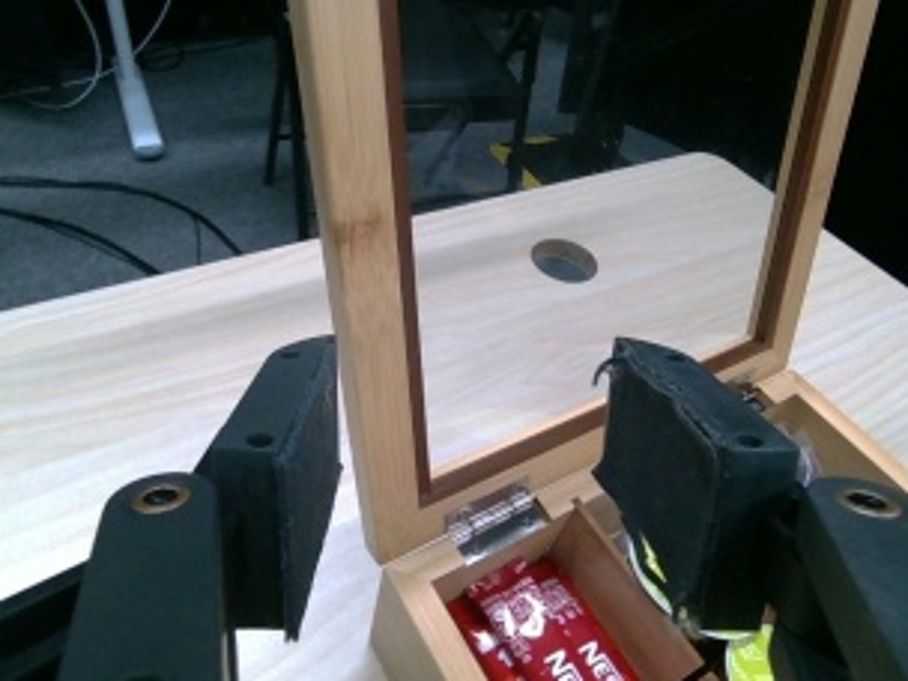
Question: To bring the lid over to the hinge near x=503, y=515, does the robot need to move it down or up in the image?
Answer: down

Question: Would the gripper, opening to 4 centimeters, be too small for the hinge? Return a boolean.
Answer: false

